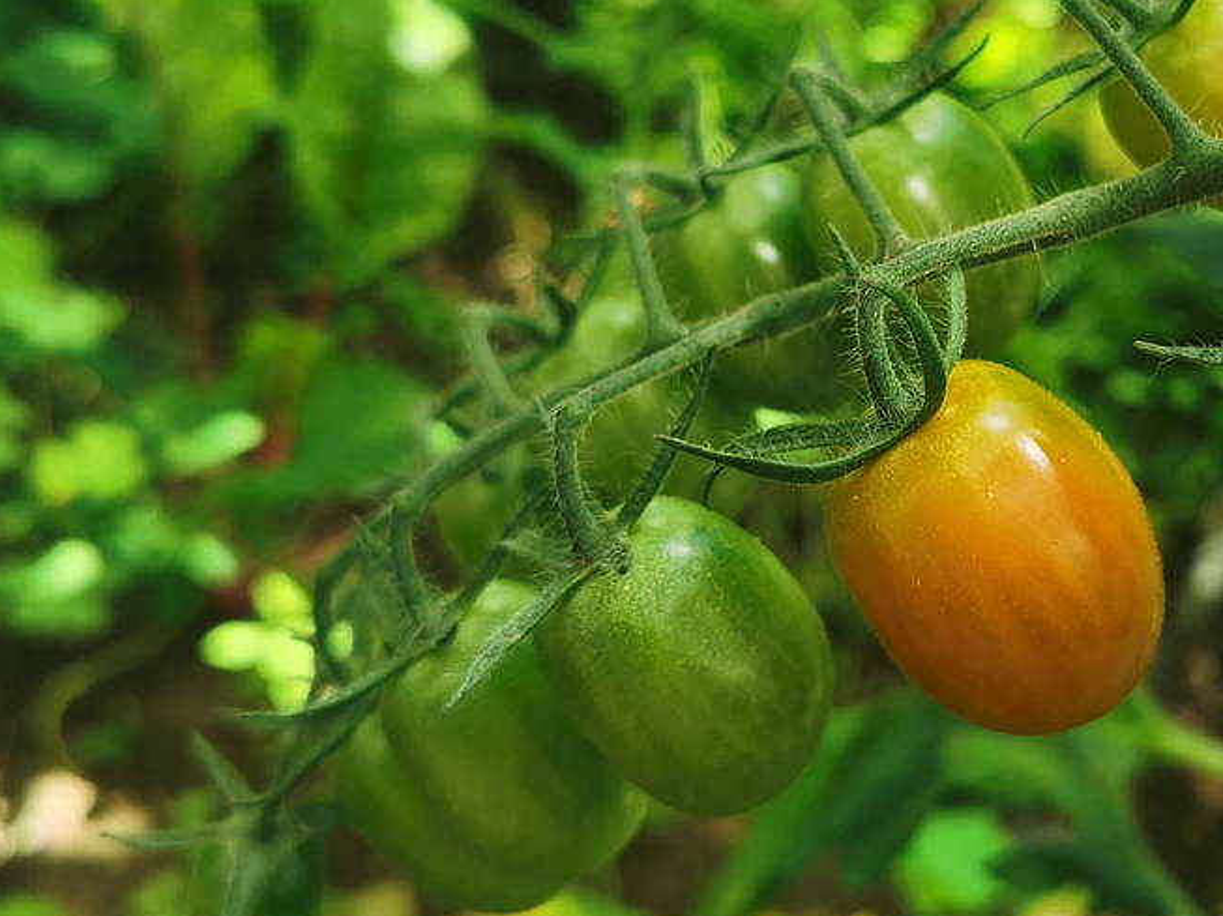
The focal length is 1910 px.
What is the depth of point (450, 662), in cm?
19.6
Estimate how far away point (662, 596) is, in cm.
18.2
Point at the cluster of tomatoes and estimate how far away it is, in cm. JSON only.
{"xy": [1010, 471], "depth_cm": 17.4}
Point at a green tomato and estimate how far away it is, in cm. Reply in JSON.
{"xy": [693, 662], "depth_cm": 18.1}
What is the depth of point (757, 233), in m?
0.210
